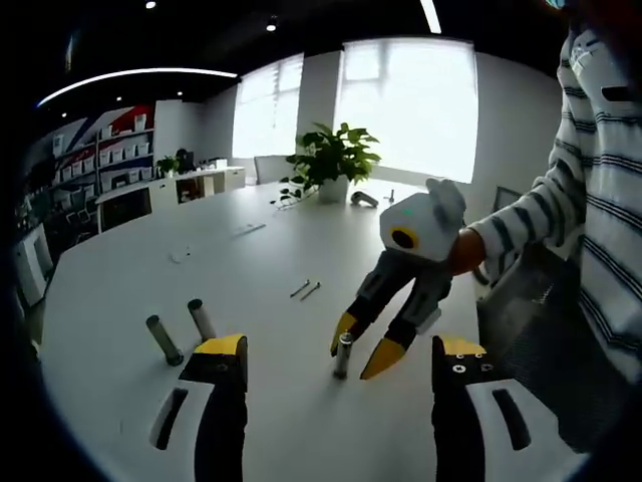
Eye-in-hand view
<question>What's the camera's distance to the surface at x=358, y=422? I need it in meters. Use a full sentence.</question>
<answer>The estimated depth of the surface at x=358, y=422 from the camera is 0.149 meters.</answer>
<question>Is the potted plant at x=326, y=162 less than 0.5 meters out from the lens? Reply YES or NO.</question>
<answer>NO</answer>
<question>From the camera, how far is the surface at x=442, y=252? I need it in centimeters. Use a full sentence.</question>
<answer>From the viewpoint of this photo, the surface at x=442, y=252 is 17.6 centimeters away.</answer>
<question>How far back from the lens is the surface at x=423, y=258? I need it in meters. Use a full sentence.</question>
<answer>The depth of the surface at x=423, y=258 is 0.193 meters.</answer>
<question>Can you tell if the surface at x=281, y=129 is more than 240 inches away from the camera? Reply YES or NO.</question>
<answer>NO</answer>
